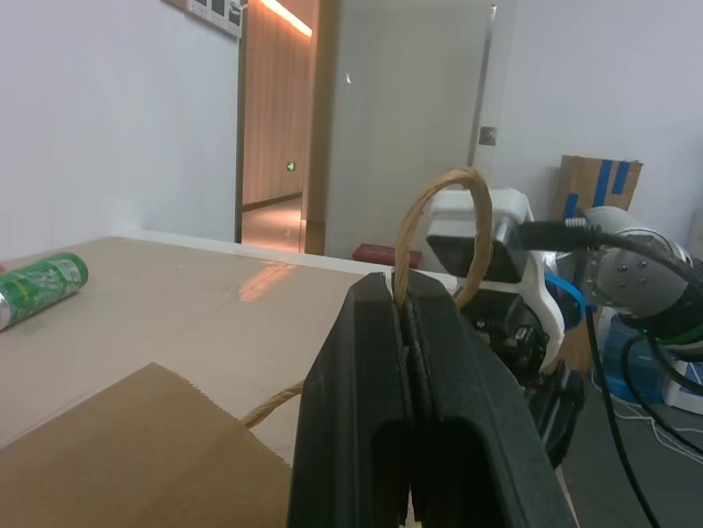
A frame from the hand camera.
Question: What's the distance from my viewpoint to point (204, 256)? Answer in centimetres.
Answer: It's about 81.3 cm away.

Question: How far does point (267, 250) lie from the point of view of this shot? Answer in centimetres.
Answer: Point (267, 250) sits about 88.7 cm away.

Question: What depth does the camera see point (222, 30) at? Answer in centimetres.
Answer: Close to 113.0 cm.

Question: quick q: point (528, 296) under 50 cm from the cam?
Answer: Yes

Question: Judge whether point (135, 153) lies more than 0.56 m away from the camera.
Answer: Yes

